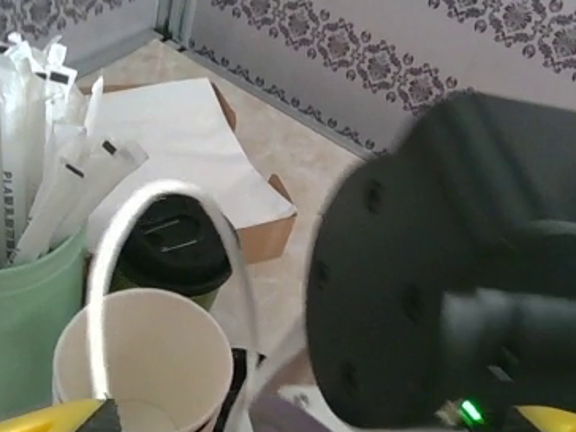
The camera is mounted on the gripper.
[request] Between the spot at 415,388 and the spot at 336,138, which is at greater depth?
[reply] spot at 336,138
[request] Between the spot at 171,21 and the spot at 285,263, which is at greater depth?
[reply] spot at 171,21
[request] Between the spot at 79,98 and the spot at 410,423, which is at greater depth?
[reply] spot at 79,98
[request] the camera and the spot at 277,171 more than 160 centimetres apart?
[reply] nope
[request] Can you estimate how far the spot at 79,98 is from the spot at 415,388? (Unit: cm) Just the number.
[reply] 30.4
